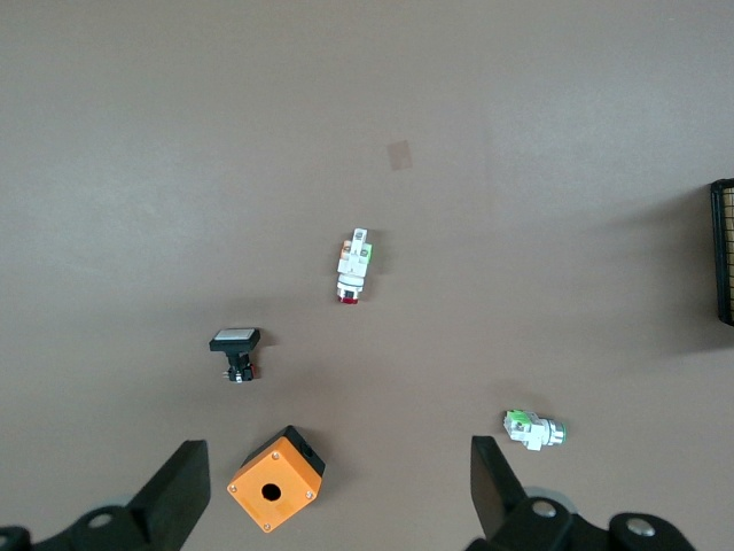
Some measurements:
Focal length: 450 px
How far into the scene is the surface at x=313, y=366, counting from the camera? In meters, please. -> 0.534 meters
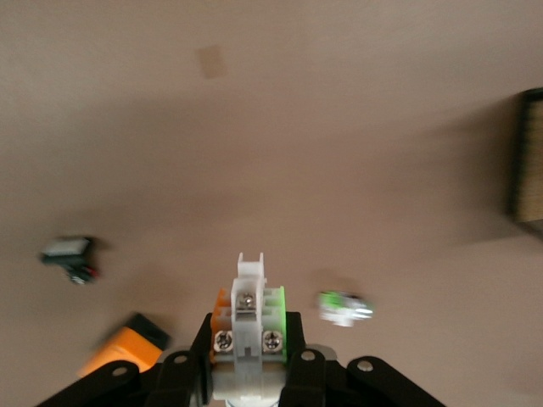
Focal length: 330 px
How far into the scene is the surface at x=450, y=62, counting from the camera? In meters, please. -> 0.344 meters
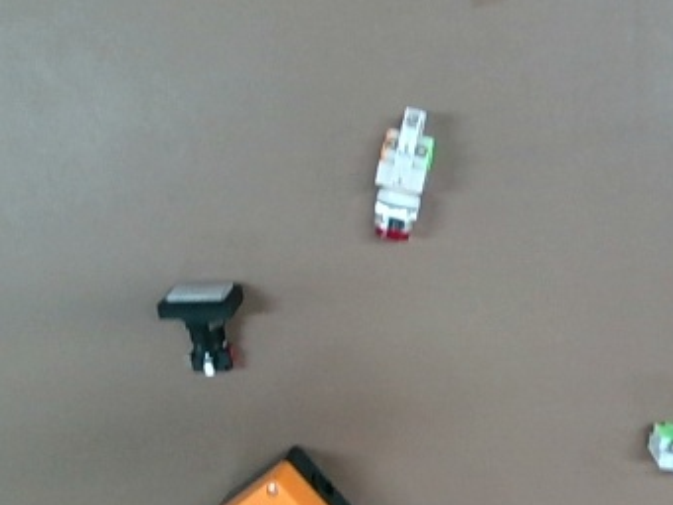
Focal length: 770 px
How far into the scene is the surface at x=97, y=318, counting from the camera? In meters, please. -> 0.577 meters
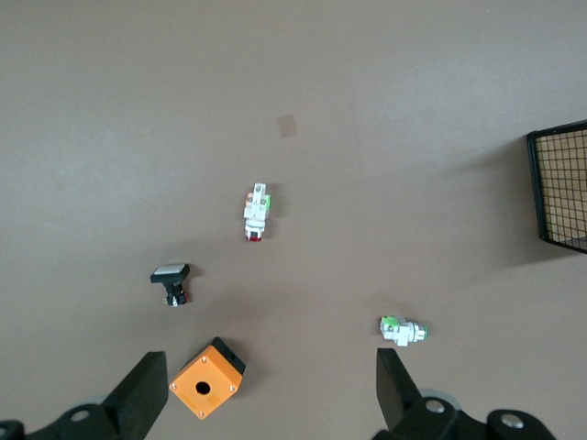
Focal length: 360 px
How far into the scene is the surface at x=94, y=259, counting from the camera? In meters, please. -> 0.561 meters
